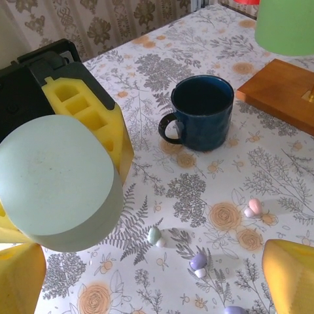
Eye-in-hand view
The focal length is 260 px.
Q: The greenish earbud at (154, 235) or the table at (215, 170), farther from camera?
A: The table
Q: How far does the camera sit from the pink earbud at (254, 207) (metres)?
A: 0.328m
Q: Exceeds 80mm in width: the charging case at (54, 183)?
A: No
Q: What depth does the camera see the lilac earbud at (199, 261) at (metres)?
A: 0.300m
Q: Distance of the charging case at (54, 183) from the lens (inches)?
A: 3.5in
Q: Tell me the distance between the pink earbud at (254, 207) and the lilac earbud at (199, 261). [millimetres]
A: 101mm
